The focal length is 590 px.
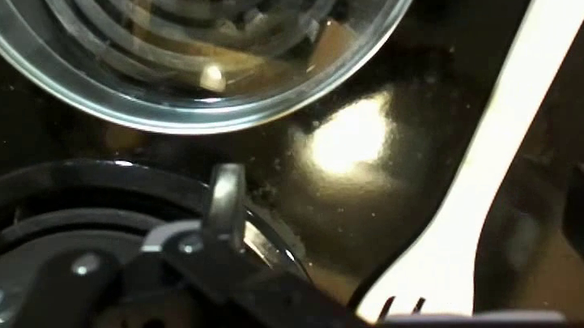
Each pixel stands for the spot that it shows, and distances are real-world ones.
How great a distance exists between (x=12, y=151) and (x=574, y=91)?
10.67 inches

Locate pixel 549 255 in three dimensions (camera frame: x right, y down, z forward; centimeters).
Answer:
(12.8, 4.5, 29.8)

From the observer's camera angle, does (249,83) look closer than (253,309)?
No

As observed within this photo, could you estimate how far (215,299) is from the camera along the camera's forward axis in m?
0.10

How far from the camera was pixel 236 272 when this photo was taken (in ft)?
0.35

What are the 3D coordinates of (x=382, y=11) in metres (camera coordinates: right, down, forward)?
(0.038, -0.063, 0.242)

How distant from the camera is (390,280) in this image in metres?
0.31

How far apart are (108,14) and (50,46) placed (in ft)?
0.10

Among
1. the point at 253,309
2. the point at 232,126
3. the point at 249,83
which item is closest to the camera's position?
the point at 253,309

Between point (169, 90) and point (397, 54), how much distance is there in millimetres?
106

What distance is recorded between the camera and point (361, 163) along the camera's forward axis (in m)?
0.29

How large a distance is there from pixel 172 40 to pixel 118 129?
56mm

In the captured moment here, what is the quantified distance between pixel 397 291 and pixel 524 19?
147 mm

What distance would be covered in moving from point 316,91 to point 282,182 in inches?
2.54

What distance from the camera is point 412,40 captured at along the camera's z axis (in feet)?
0.89

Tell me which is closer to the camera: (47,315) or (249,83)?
(47,315)

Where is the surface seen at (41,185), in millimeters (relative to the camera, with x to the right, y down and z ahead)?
(-123, 10, 294)

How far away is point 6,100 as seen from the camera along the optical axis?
11.29 inches

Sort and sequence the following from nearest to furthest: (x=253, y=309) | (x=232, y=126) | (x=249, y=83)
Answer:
(x=253, y=309) → (x=232, y=126) → (x=249, y=83)

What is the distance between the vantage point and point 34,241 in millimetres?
286

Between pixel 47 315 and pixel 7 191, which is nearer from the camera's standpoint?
pixel 47 315

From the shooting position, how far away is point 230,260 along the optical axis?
0.11m

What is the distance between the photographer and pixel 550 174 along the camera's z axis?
285mm
